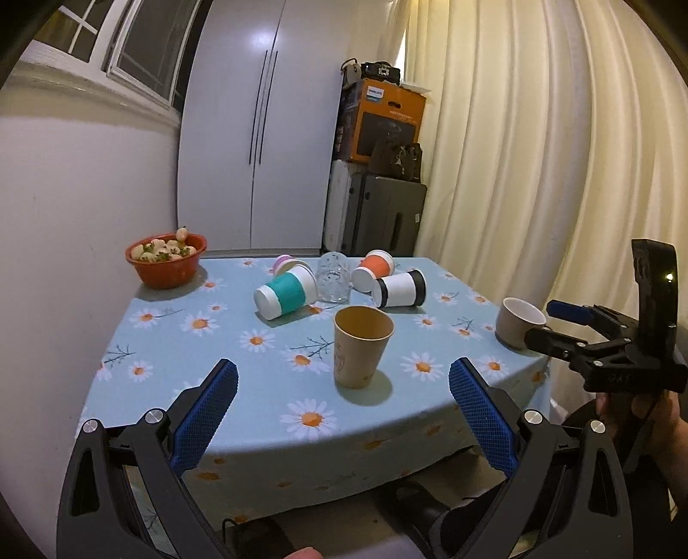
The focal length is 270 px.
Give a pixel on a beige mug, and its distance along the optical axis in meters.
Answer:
(518, 323), 0.396 meters

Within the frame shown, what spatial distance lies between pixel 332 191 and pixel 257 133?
2.070ft

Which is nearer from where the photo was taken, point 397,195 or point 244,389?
point 244,389

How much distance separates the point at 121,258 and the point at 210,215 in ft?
2.759

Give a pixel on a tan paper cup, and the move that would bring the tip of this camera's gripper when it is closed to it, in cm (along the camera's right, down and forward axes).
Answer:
(362,346), offset (1.9, 2.7, 14.5)

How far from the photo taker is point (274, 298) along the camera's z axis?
1.295 feet

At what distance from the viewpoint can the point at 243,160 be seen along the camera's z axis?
4.658ft

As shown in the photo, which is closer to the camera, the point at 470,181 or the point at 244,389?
the point at 244,389

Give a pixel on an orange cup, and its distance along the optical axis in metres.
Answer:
[373,270], 0.540 metres

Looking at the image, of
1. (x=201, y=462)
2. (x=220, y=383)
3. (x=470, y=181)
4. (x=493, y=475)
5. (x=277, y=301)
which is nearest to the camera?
(x=220, y=383)

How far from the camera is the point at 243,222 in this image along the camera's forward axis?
1607mm

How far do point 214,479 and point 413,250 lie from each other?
1.496 metres

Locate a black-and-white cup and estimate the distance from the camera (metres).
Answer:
(400, 289), 0.484 metres

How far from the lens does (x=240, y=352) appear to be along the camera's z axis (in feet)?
1.112

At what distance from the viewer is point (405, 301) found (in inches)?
19.46

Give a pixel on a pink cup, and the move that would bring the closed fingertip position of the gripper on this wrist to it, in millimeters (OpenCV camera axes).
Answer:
(286,262), offset (-104, -79, 333)

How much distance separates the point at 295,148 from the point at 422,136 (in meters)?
0.801

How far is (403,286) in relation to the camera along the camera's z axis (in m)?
0.485

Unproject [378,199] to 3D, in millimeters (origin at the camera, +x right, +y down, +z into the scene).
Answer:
(174, -458, 1323)

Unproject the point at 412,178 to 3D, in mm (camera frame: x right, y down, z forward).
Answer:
(377, -611, 1367)

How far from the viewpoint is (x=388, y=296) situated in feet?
1.578

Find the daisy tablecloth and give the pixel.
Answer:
(241,387)

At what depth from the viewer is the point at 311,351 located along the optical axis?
368 mm
